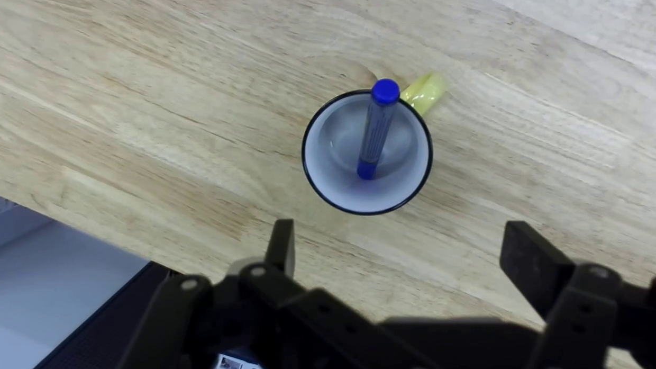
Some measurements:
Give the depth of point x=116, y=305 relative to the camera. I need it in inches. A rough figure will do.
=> Close to 40 inches.
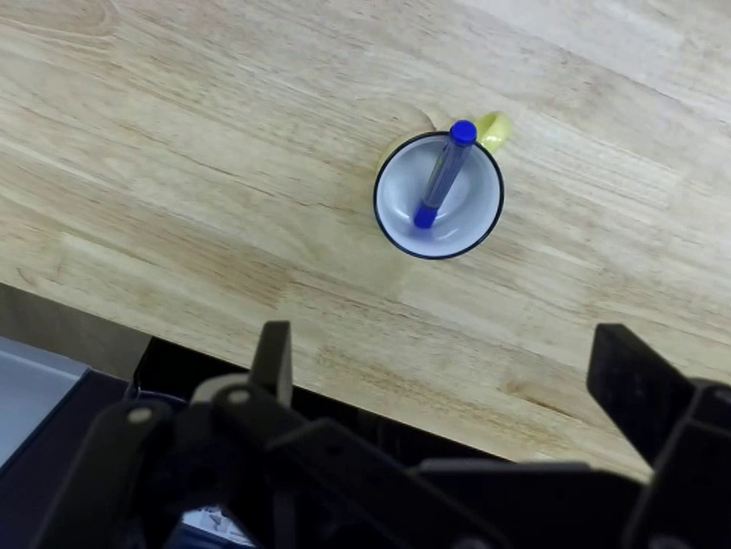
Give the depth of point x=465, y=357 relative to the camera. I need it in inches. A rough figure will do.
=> Close to 22 inches.
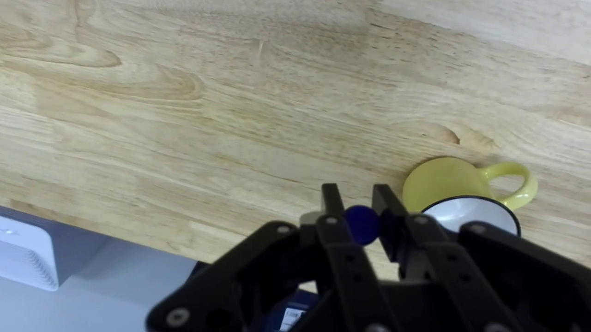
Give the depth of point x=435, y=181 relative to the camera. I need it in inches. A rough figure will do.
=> Close to 12 inches.
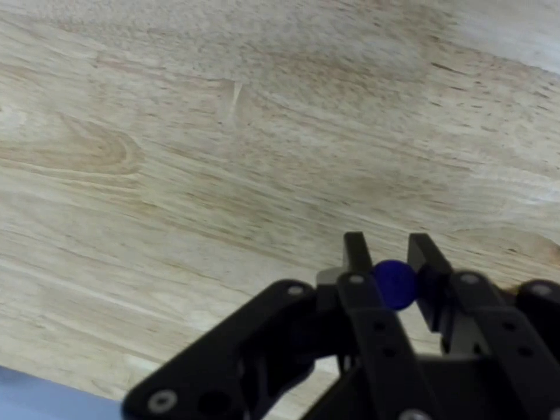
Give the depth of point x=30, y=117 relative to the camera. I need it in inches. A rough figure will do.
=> Close to 11 inches.
